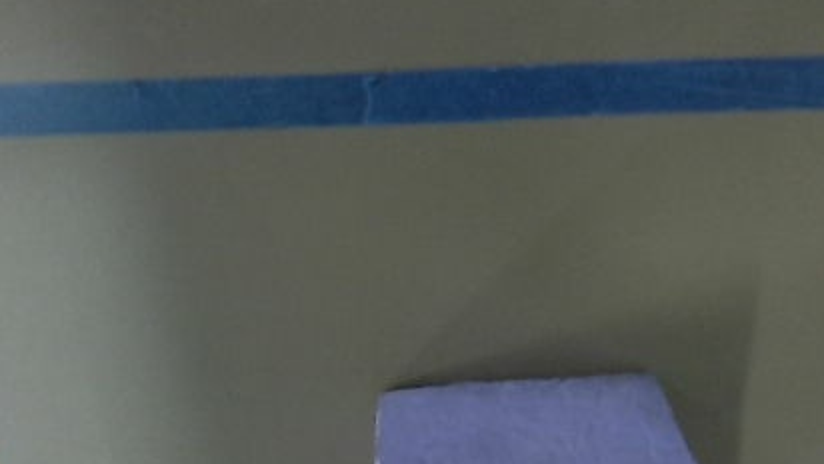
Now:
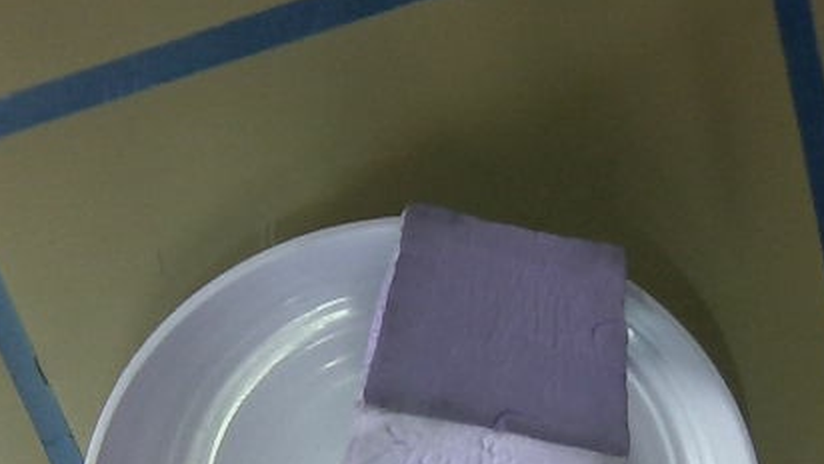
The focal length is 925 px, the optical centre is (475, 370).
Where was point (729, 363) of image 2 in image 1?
out of view
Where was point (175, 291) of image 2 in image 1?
out of view
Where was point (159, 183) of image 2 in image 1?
out of view
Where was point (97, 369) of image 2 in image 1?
out of view
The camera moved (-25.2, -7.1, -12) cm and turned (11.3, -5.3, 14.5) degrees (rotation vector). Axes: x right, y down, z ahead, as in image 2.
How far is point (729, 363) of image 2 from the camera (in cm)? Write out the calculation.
In image 1: out of view, so can't triangulate
Depth ≈ 28.0 cm
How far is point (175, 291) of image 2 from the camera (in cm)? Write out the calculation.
In image 1: out of view, so can't triangulate
Depth ≈ 26.8 cm
